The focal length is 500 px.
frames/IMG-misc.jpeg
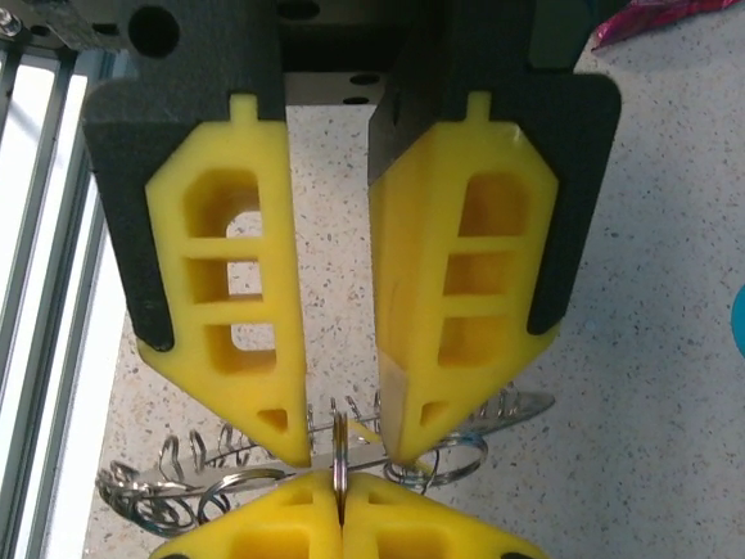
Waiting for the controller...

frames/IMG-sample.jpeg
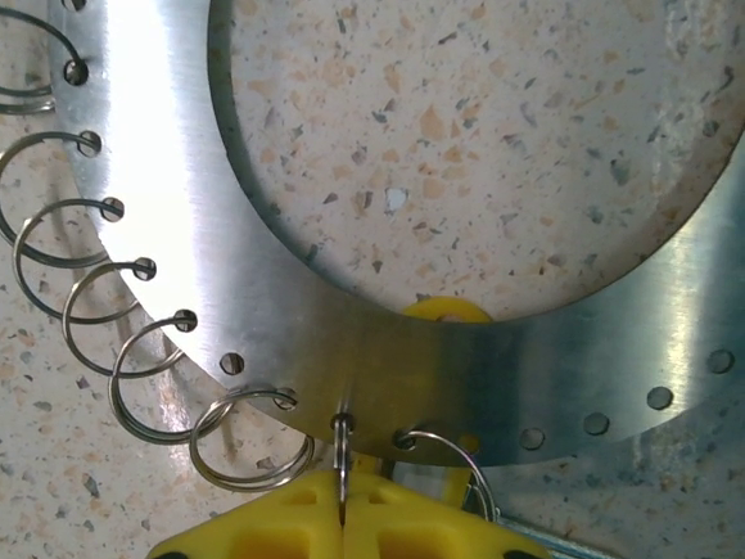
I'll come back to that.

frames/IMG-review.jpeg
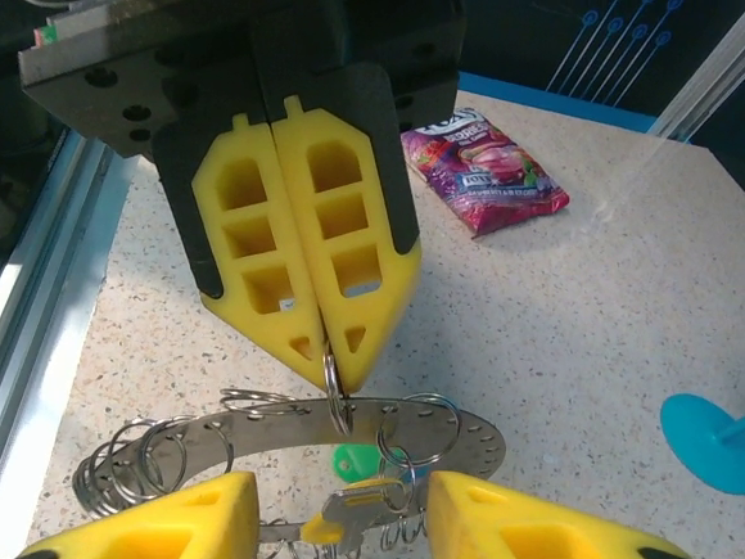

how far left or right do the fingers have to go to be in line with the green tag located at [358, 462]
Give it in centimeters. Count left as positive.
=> -1
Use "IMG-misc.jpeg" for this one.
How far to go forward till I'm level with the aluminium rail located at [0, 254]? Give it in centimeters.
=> 19
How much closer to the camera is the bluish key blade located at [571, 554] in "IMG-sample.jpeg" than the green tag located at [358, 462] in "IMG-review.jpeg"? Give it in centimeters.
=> 18
